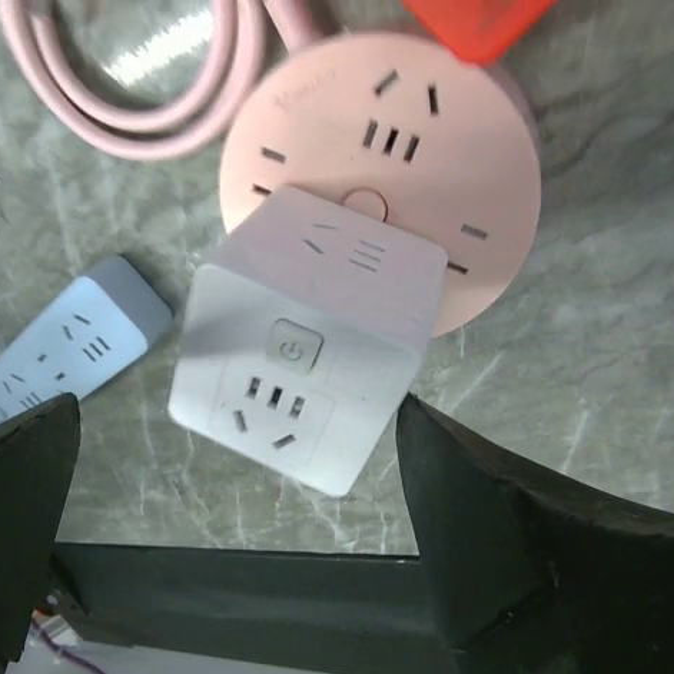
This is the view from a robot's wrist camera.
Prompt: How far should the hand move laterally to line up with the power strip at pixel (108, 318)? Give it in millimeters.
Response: It comes to 59 millimeters left.

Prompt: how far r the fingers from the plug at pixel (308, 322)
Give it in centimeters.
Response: roughly 3.3 centimeters

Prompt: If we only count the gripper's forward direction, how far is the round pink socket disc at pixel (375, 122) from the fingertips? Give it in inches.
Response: 2.8 inches forward.

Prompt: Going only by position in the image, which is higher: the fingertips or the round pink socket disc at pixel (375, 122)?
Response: The round pink socket disc at pixel (375, 122) is higher in the image.

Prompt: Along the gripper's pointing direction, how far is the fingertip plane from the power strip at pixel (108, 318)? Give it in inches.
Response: Looks like 3.3 inches.

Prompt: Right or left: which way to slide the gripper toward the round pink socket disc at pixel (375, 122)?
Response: That's right.

